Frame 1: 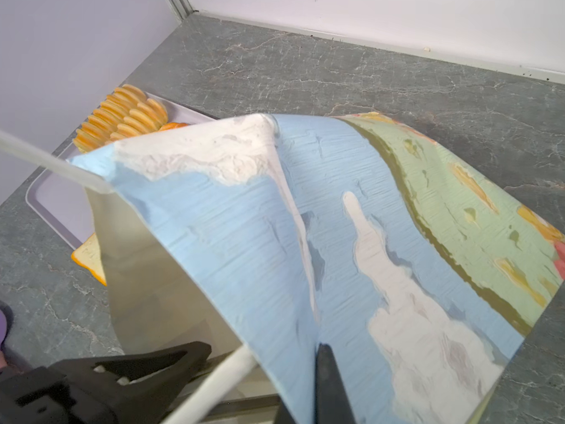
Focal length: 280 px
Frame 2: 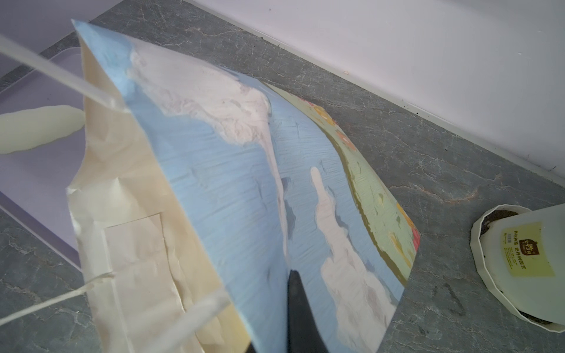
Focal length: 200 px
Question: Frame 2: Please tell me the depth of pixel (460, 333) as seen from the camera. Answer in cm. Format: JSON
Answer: {"value_cm": 27.6}

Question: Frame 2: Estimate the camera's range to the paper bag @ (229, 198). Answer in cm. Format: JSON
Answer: {"value_cm": 7.2}

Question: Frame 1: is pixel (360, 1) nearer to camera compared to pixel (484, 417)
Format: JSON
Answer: {"value": false}

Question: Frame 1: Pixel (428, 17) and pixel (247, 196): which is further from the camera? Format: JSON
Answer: {"value": "pixel (428, 17)"}

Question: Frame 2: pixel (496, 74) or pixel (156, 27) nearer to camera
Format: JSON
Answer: {"value": "pixel (496, 74)"}

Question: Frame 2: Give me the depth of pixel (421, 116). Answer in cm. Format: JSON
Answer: {"value_cm": 41.9}

